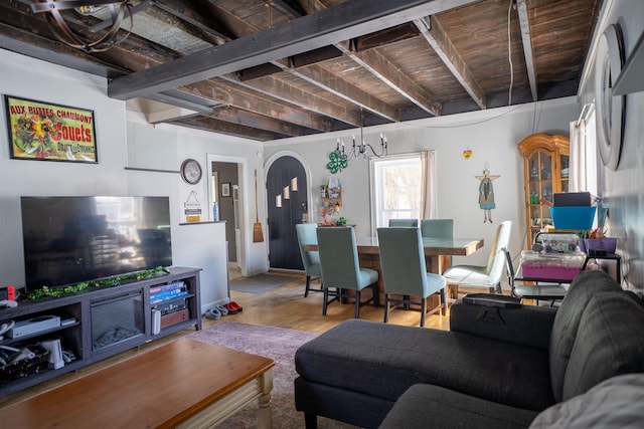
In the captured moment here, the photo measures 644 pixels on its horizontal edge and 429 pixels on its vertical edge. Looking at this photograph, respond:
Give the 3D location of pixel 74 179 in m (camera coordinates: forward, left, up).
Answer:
(3.25, 2.08, 0.30)

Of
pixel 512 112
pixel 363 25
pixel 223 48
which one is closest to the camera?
pixel 363 25

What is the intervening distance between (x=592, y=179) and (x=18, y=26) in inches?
181

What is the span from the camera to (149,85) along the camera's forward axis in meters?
3.16

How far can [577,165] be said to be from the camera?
3529mm

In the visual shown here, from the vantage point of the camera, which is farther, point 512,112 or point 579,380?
point 512,112

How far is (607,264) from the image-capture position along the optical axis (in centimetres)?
236

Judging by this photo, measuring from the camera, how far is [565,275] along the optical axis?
2.28 metres

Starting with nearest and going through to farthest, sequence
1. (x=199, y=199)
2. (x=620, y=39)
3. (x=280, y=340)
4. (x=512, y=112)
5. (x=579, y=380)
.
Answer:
(x=579, y=380), (x=620, y=39), (x=280, y=340), (x=512, y=112), (x=199, y=199)

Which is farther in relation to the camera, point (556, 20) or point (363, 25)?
point (556, 20)

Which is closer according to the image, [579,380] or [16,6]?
[579,380]

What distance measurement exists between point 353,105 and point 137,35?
3.03 m

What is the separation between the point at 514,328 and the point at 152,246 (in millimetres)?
3036

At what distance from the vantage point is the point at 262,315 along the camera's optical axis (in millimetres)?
4188

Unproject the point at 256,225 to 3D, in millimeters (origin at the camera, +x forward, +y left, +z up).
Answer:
(6695, 1143, -192)

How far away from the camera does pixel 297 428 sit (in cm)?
205

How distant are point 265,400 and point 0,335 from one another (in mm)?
1885

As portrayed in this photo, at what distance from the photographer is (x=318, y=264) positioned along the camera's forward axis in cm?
468

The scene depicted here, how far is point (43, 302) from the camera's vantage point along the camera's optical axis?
2.67 metres

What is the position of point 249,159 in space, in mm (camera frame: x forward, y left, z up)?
(6633, 1253, 951)

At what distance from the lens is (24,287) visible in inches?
115

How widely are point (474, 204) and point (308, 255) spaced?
7.59 ft

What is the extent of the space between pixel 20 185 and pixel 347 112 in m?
3.78
